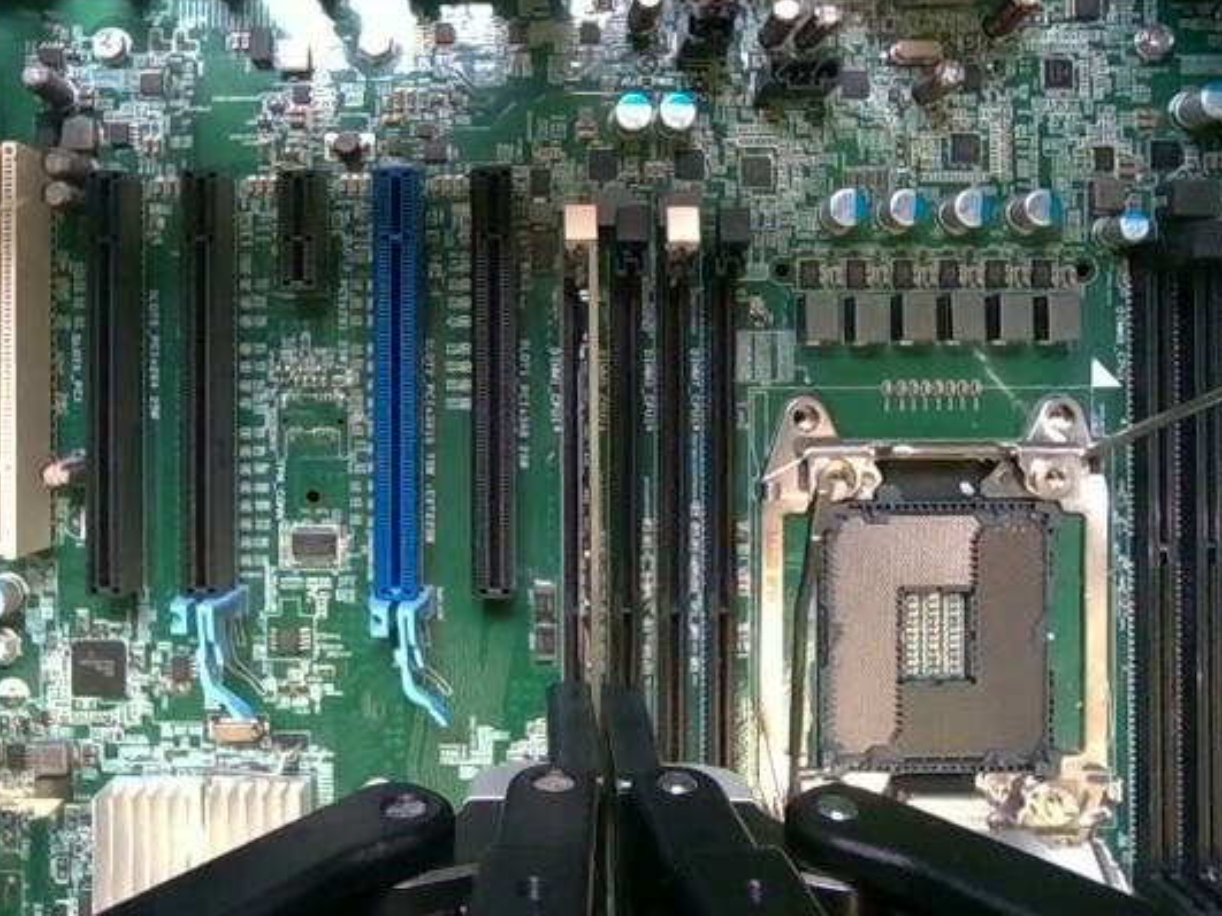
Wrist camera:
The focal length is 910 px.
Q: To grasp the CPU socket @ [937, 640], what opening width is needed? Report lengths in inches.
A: About 1.9 in, judging by the image.
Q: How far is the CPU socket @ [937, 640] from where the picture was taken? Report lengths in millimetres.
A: Roughly 196 mm from the viewpoint.
